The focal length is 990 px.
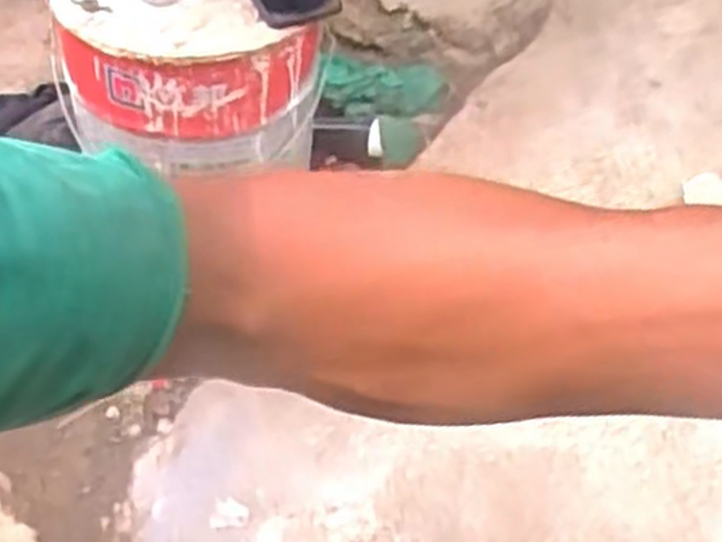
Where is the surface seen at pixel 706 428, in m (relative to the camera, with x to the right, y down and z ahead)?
(0.311, 0.144, 0.973)

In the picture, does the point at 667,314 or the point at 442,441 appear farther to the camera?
the point at 442,441

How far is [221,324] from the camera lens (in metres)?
0.36

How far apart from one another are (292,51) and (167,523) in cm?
48.6

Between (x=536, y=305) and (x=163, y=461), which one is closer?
(x=536, y=305)

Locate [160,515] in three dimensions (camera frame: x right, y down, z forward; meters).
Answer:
(-0.197, 0.240, 0.957)

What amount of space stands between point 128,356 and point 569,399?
153mm

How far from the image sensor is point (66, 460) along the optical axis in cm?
103.4

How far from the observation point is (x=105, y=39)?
0.96 metres

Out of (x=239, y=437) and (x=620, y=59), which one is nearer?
(x=239, y=437)

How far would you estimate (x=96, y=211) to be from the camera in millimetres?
304

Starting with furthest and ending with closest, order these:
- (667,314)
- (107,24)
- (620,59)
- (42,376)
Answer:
(620,59)
(107,24)
(667,314)
(42,376)

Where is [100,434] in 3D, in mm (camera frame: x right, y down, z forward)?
(-289, 182, 1067)

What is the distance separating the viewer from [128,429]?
42.12 inches

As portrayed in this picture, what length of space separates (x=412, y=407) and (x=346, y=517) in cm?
57.3

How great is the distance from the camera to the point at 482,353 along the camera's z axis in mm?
352

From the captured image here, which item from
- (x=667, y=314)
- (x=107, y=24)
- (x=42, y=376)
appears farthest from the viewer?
(x=107, y=24)

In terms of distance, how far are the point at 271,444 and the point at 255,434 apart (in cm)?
2.2

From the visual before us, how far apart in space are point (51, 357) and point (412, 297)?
126mm

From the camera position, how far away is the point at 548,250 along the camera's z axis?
0.34 meters

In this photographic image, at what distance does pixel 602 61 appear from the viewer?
1.22 meters

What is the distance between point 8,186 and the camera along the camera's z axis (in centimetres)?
28.1

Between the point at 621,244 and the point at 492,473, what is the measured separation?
63.8cm
